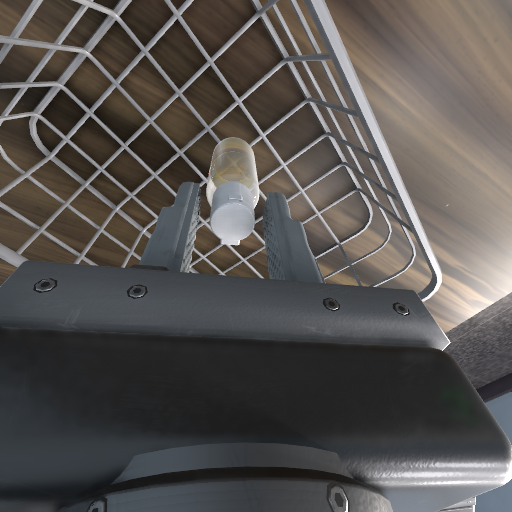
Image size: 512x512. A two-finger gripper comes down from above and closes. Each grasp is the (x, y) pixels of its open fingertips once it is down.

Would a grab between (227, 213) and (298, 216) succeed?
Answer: No

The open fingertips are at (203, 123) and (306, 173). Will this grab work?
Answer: No

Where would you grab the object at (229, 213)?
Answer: [[194, 194], [269, 196]]

